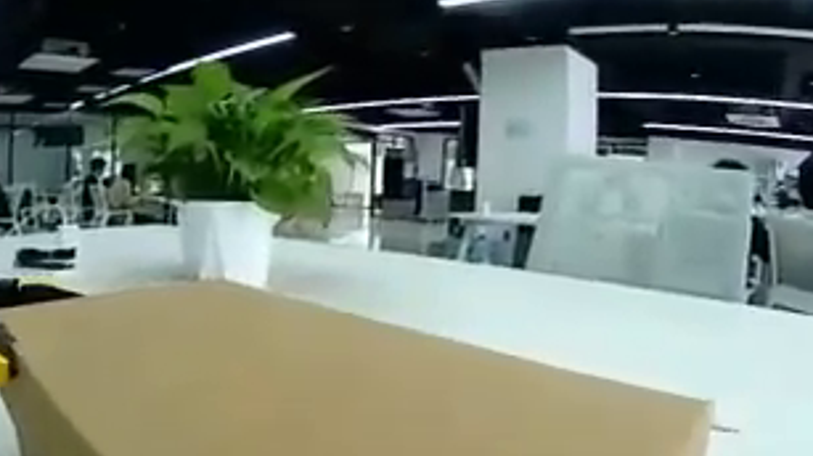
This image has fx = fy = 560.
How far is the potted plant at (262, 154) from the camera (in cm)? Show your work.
True span ≈ 26.4 cm
Opposite edges: (177, 198), (338, 117)
Span in the image = √((338 − 177)² + (198 − 117)²) = 180 px
Depth = focal length × true span / span in the image = 560 × 26.4 / 180 = 82.1 cm
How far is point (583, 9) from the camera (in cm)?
400.7
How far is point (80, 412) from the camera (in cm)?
13.4
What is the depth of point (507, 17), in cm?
436.9
